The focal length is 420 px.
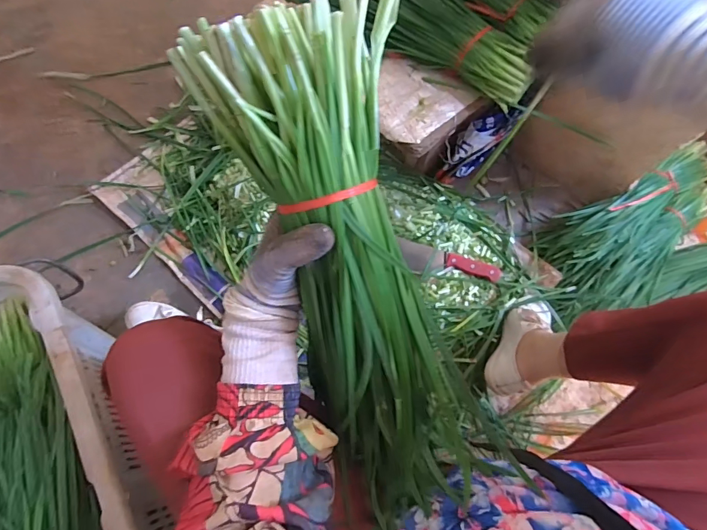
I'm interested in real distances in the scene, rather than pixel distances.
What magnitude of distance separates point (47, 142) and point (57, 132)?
3.4 centimetres

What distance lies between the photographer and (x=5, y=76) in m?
1.047

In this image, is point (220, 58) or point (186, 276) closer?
point (220, 58)

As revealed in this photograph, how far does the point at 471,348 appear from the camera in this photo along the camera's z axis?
2.797 feet

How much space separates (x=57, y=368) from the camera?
49.1cm

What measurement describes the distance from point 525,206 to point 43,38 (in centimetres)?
136.7

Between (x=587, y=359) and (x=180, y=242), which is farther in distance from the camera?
(x=180, y=242)

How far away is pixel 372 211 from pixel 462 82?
53.0 cm

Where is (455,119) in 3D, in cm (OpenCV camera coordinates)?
(17.6, -25.1, 72.2)

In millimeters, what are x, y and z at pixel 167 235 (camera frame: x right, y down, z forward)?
(-414, -67, 926)

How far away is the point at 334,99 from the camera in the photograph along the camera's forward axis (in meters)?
0.277

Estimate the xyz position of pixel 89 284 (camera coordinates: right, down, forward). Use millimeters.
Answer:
(-558, 41, 878)

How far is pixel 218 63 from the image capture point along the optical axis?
0.260m

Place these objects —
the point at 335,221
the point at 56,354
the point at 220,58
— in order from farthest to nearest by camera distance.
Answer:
the point at 56,354, the point at 335,221, the point at 220,58

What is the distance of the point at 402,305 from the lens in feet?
1.166

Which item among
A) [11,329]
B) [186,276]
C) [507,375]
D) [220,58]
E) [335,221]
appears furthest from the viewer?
[186,276]

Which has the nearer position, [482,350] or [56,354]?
[56,354]

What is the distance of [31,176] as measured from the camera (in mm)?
950

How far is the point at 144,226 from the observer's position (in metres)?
0.927

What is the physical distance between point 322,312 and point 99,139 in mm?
941

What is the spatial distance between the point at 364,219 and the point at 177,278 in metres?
0.705

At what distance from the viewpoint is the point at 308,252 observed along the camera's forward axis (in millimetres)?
308

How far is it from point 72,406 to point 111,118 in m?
0.811
